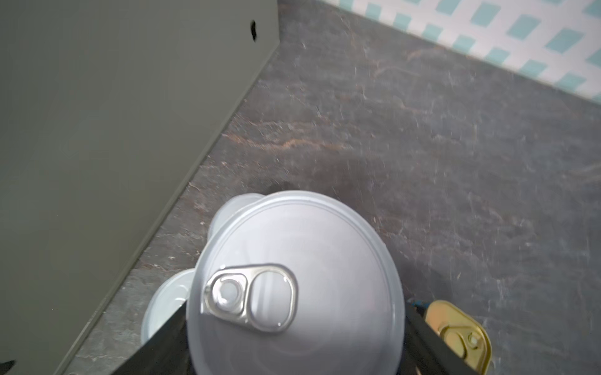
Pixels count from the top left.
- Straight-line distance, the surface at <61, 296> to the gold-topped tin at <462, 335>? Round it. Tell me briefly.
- distance from the surface at <61, 296> to the gold-topped tin at <462, 335> is roughly 13in
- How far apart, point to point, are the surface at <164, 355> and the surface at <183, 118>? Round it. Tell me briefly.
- The segment joining the surface at <164, 355> and the surface at <183, 118> has a length of 9in.
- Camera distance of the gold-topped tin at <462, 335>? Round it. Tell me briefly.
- The gold-topped tin at <462, 335> lies at roughly 7in from the camera.
